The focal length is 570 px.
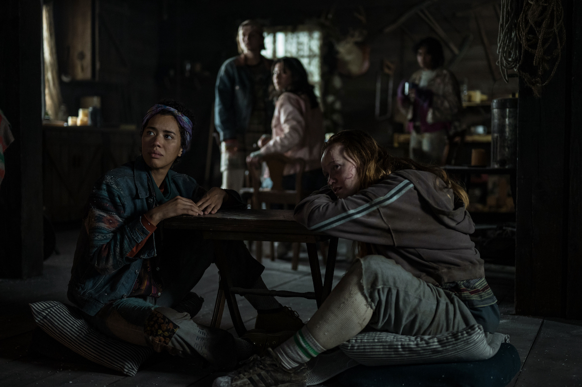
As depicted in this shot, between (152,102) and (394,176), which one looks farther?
(152,102)

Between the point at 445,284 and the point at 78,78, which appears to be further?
the point at 78,78

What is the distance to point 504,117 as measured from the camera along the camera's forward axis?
183 inches

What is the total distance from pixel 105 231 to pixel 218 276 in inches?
85.1

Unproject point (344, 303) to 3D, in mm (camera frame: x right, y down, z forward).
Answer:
(184, 381, 1993)

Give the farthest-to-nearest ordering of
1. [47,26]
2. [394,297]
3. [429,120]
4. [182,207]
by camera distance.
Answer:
[47,26], [429,120], [182,207], [394,297]

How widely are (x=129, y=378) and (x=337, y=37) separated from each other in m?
8.29

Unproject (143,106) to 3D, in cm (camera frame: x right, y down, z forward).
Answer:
(-271, -159, 1055)

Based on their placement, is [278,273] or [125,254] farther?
[278,273]

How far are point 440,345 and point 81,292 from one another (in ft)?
4.86

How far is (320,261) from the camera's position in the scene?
5.11 m

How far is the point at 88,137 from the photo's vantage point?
288 inches

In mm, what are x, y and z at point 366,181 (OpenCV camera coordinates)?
(293, -48, 2234)

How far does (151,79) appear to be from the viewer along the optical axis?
10.8 m

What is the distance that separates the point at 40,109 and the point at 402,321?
342cm

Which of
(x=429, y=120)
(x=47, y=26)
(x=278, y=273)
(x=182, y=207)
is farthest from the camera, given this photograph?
(x=47, y=26)

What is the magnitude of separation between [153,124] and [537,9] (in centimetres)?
216

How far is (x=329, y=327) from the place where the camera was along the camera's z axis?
2.01m

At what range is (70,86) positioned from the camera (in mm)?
8742

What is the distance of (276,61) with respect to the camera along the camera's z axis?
512 cm

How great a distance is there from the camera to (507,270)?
484 centimetres

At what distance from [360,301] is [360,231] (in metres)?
0.25

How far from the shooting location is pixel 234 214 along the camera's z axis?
2.55m
